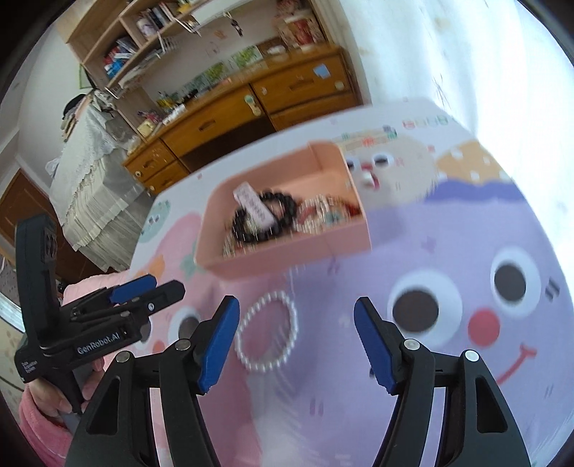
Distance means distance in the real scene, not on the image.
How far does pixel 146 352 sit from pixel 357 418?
292 mm

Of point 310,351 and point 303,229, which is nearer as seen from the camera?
point 310,351

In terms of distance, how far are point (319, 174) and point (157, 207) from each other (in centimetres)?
40.7

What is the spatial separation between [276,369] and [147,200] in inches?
54.46

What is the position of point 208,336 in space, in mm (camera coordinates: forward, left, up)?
(81, 37, -37)

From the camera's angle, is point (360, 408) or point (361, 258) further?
point (361, 258)

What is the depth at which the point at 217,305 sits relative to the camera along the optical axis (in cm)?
23.5

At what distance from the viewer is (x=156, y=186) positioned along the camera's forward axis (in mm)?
1037

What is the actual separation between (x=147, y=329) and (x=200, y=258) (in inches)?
6.70

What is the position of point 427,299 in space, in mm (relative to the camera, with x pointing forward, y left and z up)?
(157, -109, -44)

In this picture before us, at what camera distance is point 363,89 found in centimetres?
49.8

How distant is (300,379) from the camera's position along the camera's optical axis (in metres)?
0.163

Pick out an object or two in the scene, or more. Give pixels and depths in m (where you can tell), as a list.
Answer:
- black bead bracelet (289, 208)
- pink box (287, 257): 0.202 m
- white tag (253, 205): 0.215 m
- pearl bracelet (267, 332)

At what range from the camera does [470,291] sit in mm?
142

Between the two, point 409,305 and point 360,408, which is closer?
point 360,408

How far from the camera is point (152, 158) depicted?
873 mm

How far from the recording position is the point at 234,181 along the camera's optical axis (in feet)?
0.910

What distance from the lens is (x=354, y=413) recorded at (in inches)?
5.20
